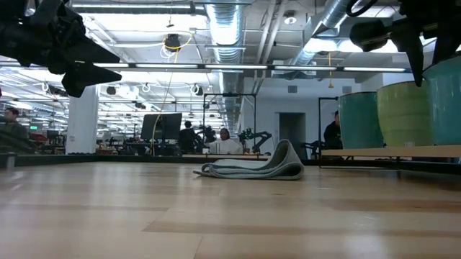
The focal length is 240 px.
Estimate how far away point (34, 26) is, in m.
0.30
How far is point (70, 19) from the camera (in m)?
0.39
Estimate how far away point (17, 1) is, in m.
0.36
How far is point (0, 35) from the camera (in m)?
0.34
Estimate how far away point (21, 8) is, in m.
0.37
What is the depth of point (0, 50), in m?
0.35
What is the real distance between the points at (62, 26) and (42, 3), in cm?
3.7
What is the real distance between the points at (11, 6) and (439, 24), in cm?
60.8
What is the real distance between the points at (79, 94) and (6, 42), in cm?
13.1
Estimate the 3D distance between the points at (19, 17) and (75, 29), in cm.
11.6
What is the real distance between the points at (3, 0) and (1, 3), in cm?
1.0
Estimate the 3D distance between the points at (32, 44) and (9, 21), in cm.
5.2
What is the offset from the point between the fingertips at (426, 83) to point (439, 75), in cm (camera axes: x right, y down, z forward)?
1.1, -0.8, -0.6
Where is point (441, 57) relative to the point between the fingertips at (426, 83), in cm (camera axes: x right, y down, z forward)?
0.7, -2.8, -1.5
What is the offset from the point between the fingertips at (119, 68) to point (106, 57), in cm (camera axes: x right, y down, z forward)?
-0.4, -1.0, -3.3
